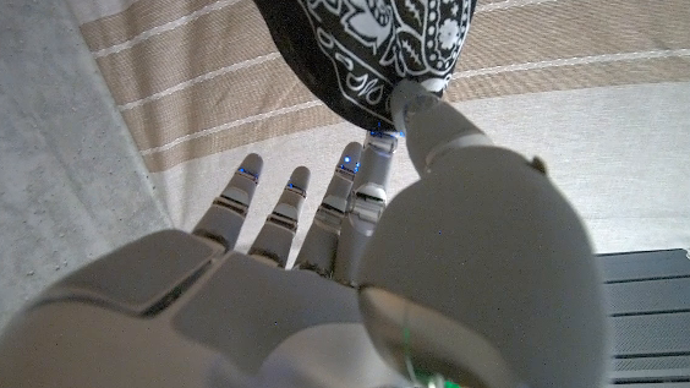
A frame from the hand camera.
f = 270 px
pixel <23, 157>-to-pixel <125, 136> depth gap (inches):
8.0
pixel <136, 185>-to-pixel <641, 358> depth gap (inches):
17.6
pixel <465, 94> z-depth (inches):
24.4
